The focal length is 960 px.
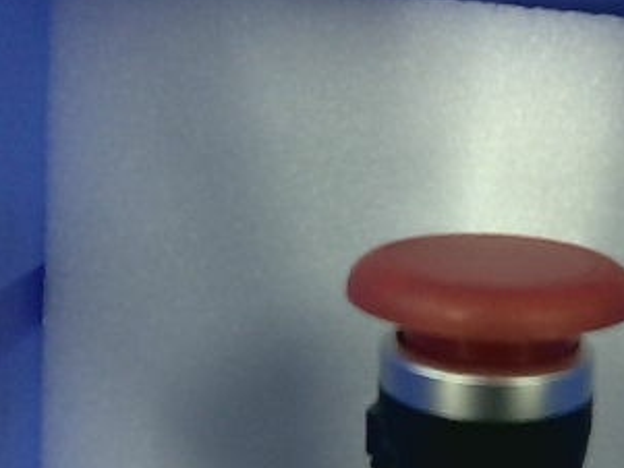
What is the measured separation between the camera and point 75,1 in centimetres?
17.0

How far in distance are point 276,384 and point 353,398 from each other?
0.048ft

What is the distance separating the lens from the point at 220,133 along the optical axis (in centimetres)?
17.2

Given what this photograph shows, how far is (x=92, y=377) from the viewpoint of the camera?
182 millimetres

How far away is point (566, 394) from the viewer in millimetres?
126

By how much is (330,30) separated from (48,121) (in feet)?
0.17

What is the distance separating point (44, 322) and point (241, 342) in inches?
1.42

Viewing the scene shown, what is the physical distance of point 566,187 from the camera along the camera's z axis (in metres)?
0.17

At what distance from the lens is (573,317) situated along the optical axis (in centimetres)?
12.6

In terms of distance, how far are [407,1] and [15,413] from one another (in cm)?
9.9

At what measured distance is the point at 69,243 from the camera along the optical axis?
17.7 centimetres

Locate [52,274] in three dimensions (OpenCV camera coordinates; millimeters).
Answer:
(-46, 7, 179)

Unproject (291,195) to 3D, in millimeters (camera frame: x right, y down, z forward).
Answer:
(-4, -7, 173)

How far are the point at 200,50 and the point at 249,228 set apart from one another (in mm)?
32

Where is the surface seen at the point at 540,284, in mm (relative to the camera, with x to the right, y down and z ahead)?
(31, 7, 128)

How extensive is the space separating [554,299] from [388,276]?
0.02 metres

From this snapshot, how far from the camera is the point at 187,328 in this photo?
0.588ft

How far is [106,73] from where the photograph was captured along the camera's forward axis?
0.17 meters
